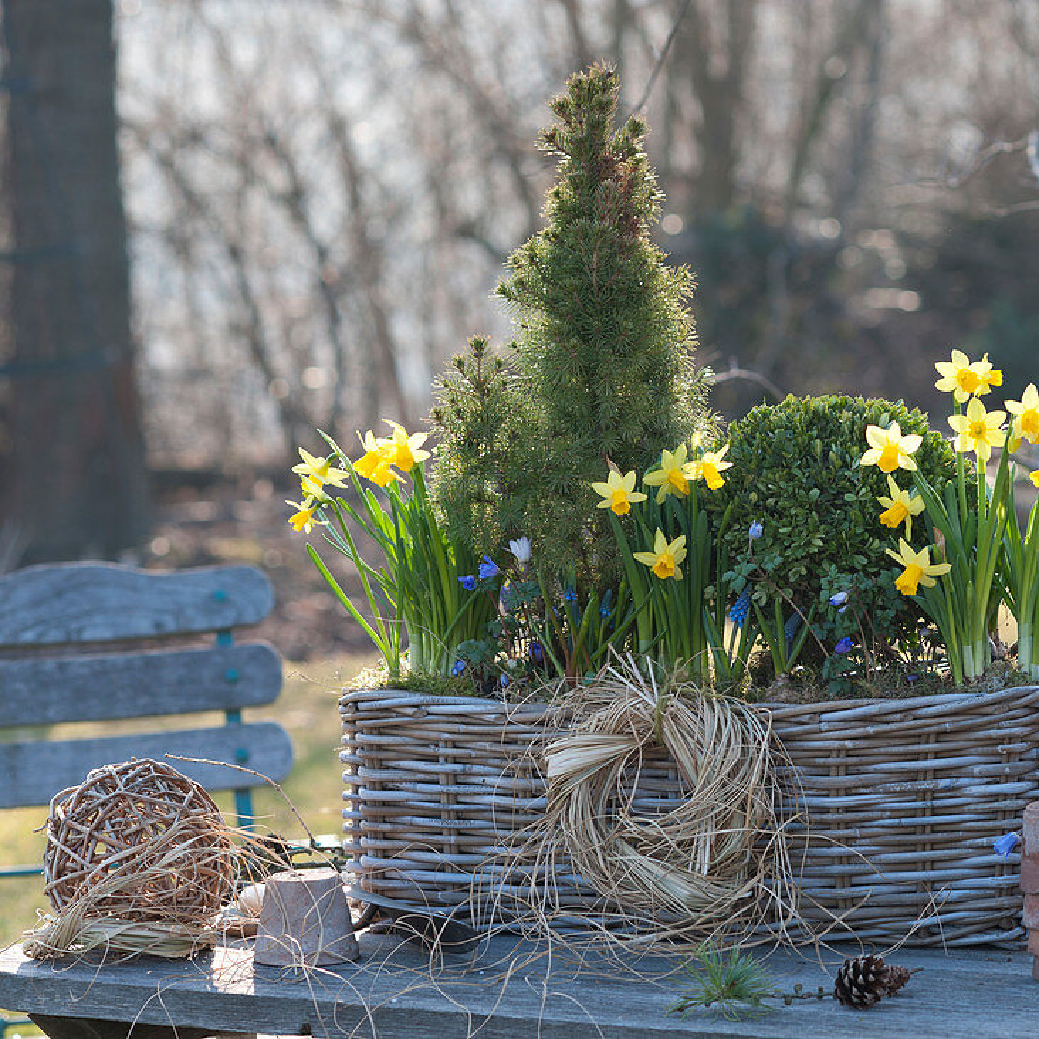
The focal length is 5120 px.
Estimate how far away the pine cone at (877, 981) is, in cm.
399.0
